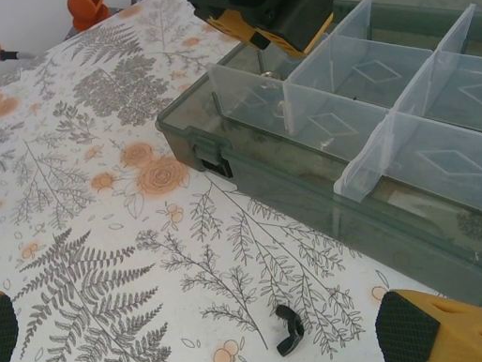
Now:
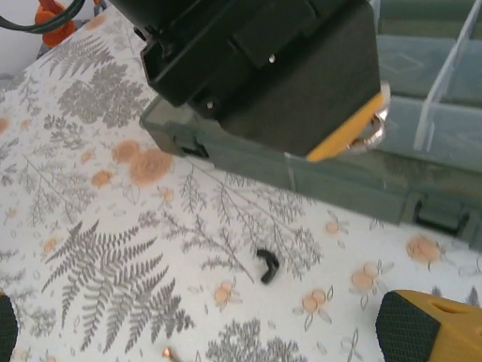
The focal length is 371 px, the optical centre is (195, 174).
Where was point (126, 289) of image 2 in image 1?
[105, 324]
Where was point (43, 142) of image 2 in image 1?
[49, 130]
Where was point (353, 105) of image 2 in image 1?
moved
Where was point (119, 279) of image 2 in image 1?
[100, 308]
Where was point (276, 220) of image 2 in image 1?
[306, 270]
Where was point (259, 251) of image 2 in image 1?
[279, 308]
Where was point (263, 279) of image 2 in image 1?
[281, 348]
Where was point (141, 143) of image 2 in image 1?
[155, 148]
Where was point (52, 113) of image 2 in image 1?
[65, 99]
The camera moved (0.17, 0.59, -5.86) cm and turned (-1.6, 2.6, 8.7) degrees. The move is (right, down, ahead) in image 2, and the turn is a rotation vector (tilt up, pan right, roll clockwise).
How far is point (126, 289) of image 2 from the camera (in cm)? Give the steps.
Match in image 1: (105, 324)
Lens distortion: small
With the camera's turn undone = (105, 324) rotated by (1.6, -2.6, -8.7) degrees = (111, 327)
Shift in y = 327 − 289 = 38 px
Pixels from centre = 327 − 174 = 153 px
Depth = (focal length × move down − pixels from centre × move ahead) ÷ shift = (371 × 0.59 − 153 × (-5.86)) ÷ 38 = (218.89 − (-896.58)) ÷ 38 = 1115.47 ÷ 38 = 29.4 cm
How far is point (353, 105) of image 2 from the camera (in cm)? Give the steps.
Match in image 1: it moved, so can't triangulate
Estimated depth ≈ 13.0 cm
